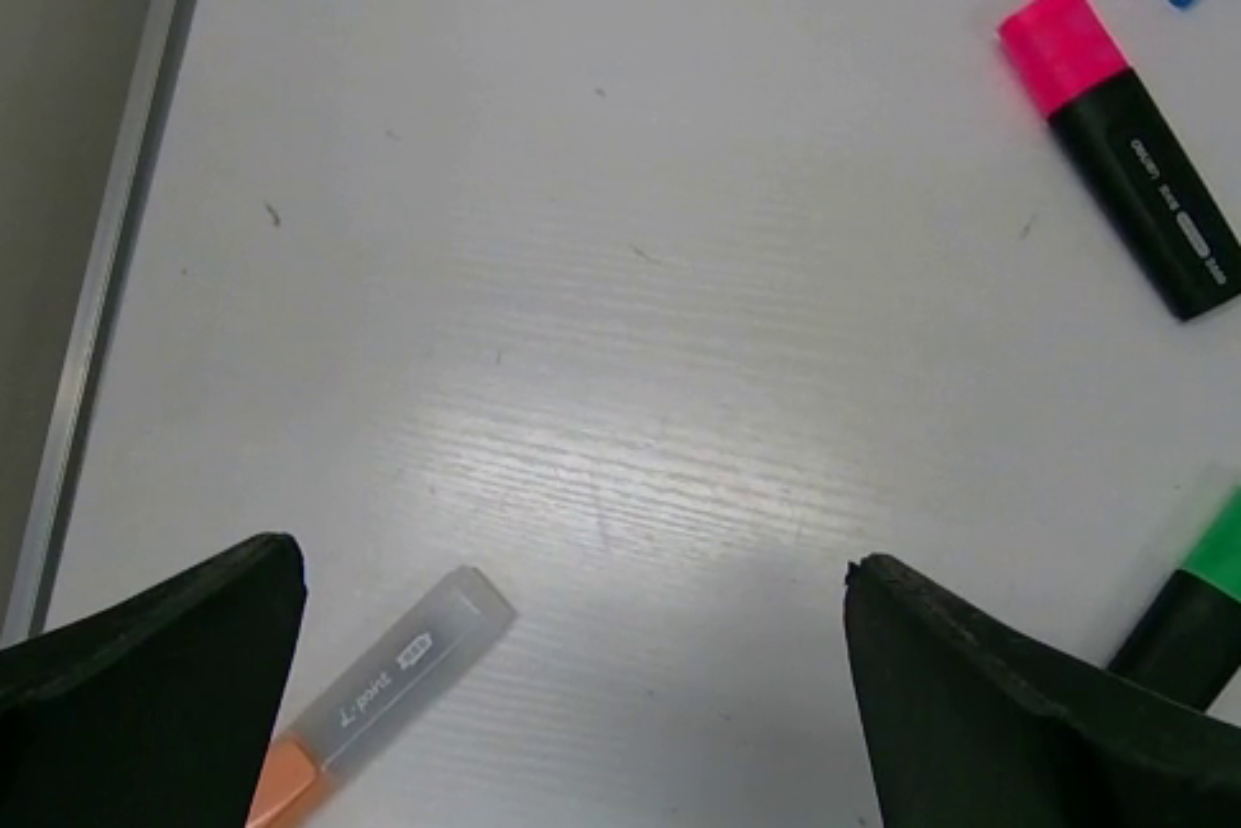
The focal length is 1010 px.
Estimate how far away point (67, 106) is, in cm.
36.8
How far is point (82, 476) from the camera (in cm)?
33.6
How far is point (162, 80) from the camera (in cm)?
35.3
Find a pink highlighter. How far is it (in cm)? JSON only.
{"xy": [1109, 126], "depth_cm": 28.9}
